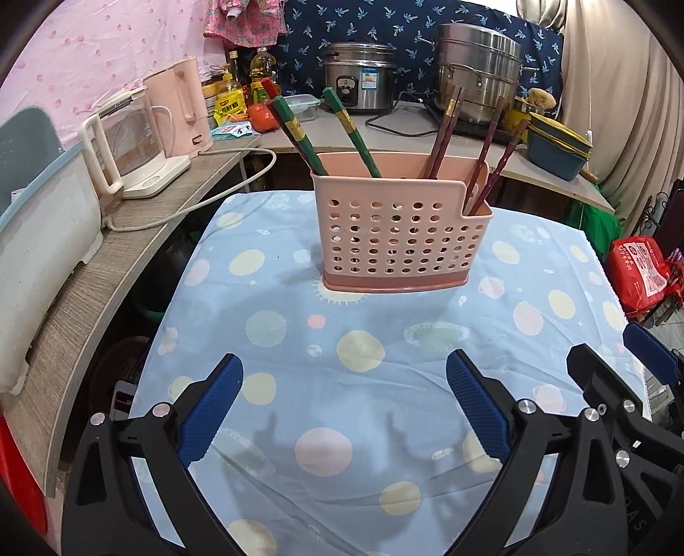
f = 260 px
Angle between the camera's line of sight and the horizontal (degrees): 48
